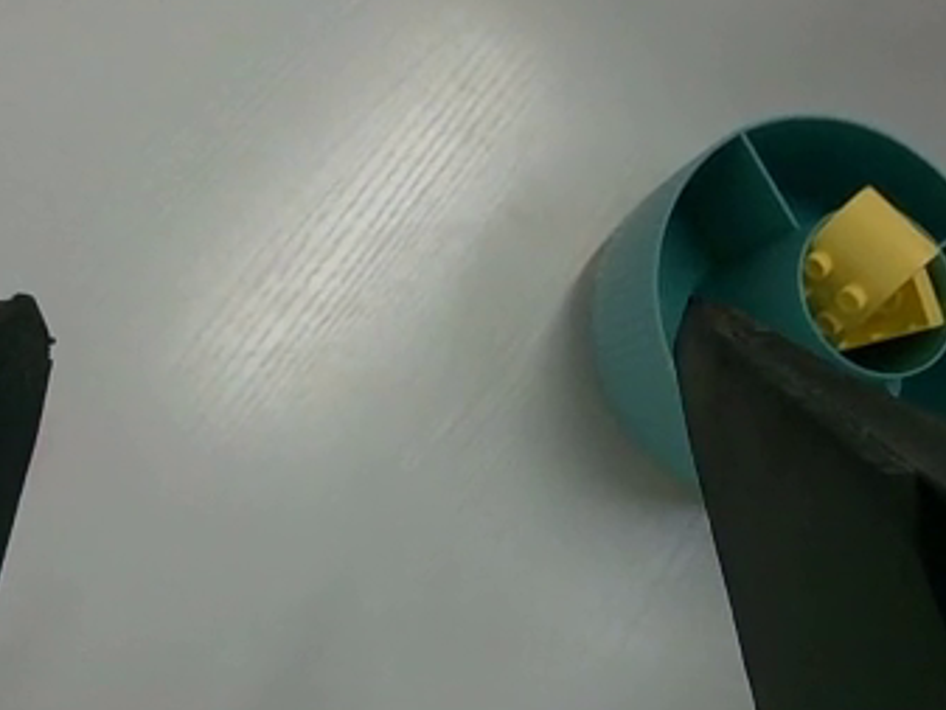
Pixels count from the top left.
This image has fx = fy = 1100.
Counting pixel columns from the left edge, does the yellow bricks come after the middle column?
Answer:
Yes.
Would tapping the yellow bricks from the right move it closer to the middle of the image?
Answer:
Yes.
